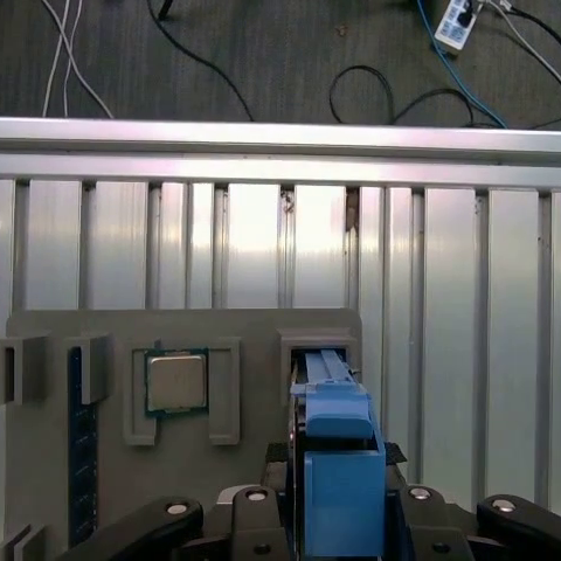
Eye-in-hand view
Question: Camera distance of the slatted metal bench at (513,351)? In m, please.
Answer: The slatted metal bench at (513,351) sits 0.284 meters from the camera.

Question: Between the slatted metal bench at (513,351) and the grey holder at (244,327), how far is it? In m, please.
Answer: A string stretched from the grey holder at (244,327) to the slatted metal bench at (513,351) would measure 0.165 meters.

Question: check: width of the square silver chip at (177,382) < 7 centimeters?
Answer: yes

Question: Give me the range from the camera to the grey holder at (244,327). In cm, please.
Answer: The grey holder at (244,327) lies at roughly 26.9 centimeters from the camera.

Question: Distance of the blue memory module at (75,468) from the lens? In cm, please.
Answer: From where the picture was taken, the blue memory module at (75,468) is about 24.5 centimeters away.

